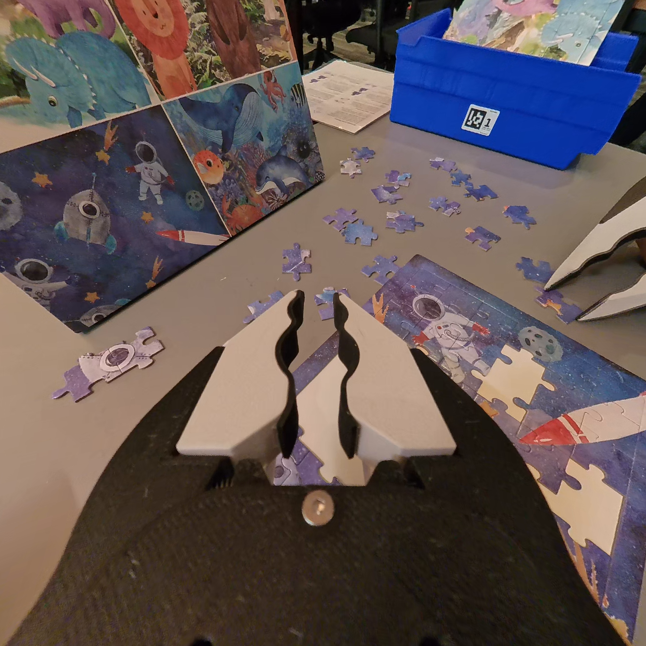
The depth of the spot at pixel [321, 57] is 92.0 in.
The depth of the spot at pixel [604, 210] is 12.9 in.
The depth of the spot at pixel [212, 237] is 10.2 in.
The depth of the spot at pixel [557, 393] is 7.8 in.
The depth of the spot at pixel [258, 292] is 9.5 in.
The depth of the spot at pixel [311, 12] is 74.6 in.
